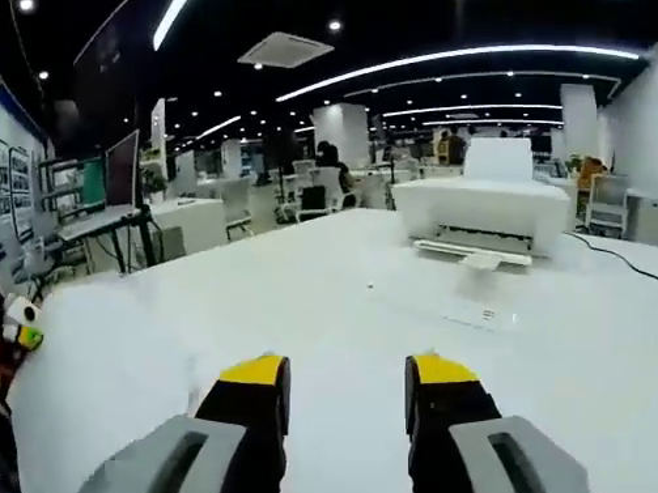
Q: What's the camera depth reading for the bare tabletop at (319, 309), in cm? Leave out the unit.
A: 40.1
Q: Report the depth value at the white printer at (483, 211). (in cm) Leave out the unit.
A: 53.6
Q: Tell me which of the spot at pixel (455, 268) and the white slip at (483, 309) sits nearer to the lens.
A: white slip at (483, 309)
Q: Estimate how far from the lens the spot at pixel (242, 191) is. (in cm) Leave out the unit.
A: 285.6
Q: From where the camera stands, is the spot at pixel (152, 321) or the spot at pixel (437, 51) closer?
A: spot at pixel (152, 321)
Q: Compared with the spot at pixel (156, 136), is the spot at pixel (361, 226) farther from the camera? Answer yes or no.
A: no
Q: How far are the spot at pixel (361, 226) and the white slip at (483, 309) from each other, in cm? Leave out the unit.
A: 55.2
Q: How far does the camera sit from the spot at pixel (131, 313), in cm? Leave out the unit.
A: 39.1
